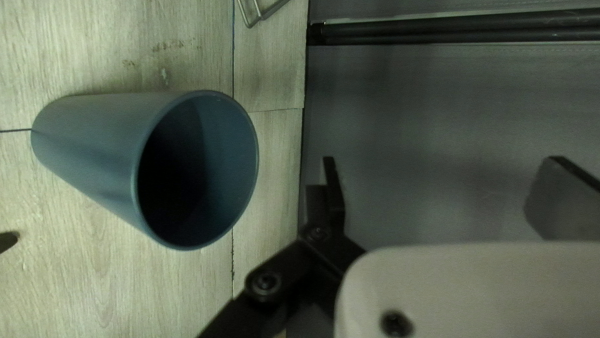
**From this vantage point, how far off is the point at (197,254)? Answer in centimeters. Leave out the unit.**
39.8

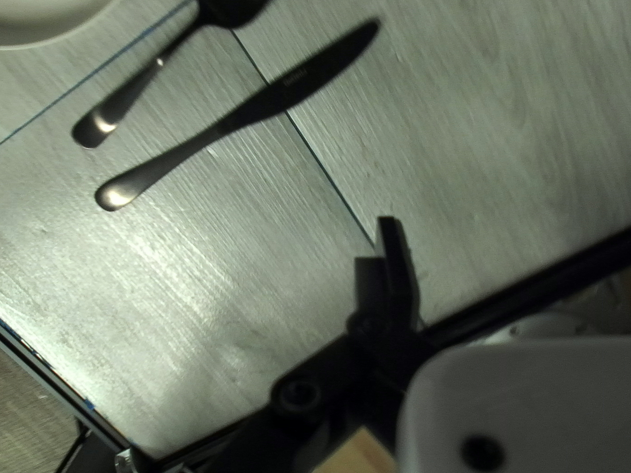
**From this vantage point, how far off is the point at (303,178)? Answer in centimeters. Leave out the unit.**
35.5

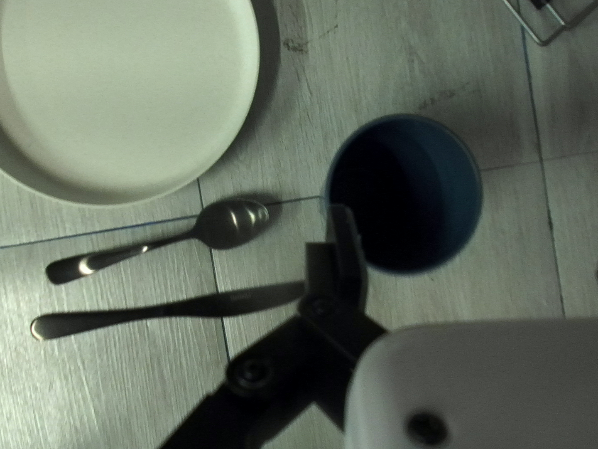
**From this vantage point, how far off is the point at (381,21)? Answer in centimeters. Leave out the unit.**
39.3

